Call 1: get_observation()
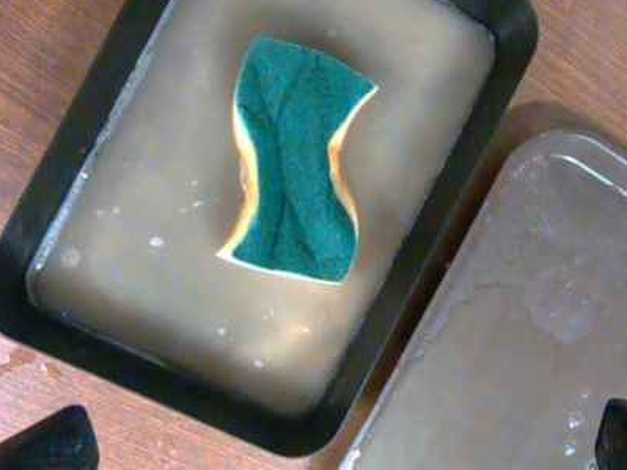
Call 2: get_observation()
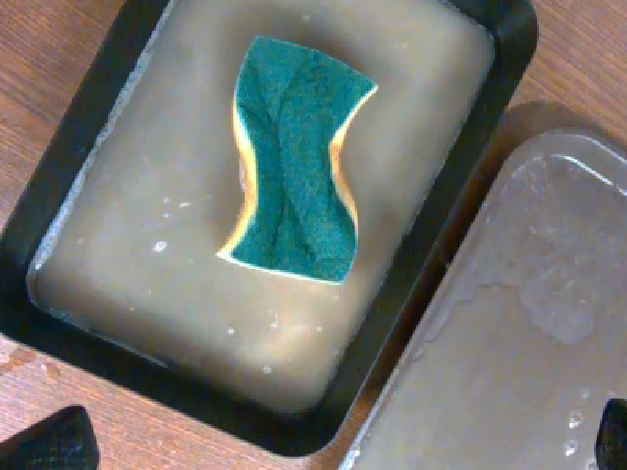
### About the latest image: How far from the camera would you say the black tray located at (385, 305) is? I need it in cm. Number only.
28.6

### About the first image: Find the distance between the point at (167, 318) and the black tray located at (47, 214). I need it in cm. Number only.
8.0

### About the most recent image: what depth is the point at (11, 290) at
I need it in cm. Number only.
26.3

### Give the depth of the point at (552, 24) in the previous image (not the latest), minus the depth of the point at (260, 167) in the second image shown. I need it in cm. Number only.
4.3

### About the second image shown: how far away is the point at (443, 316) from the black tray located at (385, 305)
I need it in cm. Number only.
4.4

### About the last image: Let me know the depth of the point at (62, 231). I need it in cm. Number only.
27.8

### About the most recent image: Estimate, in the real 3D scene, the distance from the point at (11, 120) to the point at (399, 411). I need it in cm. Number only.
27.0

